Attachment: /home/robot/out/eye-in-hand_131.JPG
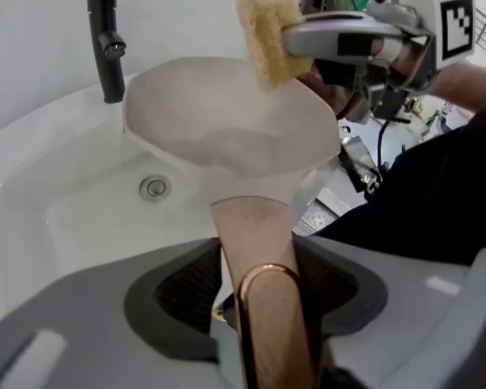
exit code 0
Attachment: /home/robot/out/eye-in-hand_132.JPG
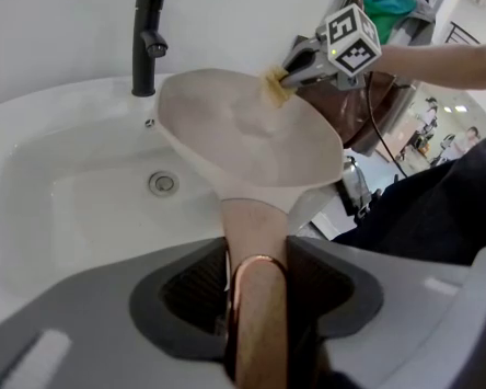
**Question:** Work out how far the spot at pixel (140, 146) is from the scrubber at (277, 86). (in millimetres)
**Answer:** 310

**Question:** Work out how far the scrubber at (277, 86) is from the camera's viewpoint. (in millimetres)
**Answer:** 281

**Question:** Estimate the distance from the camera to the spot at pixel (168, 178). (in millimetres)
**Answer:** 340

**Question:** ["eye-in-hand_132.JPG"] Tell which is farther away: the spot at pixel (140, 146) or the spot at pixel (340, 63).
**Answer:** spot at pixel (140, 146)

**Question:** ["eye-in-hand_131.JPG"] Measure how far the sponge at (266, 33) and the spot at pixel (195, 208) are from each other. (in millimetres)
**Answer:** 289

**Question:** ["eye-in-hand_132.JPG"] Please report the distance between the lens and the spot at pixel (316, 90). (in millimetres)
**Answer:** 426

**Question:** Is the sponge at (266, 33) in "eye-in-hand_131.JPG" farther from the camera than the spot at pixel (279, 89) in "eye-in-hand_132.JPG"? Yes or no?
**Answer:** No

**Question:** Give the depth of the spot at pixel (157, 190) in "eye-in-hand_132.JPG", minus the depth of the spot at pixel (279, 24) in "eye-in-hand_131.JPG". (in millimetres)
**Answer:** 232

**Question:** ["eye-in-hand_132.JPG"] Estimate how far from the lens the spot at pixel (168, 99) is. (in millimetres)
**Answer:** 215

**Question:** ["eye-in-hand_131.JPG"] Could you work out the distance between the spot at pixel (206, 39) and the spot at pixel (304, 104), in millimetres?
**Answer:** 322

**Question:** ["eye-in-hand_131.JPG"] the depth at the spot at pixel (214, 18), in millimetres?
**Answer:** 266

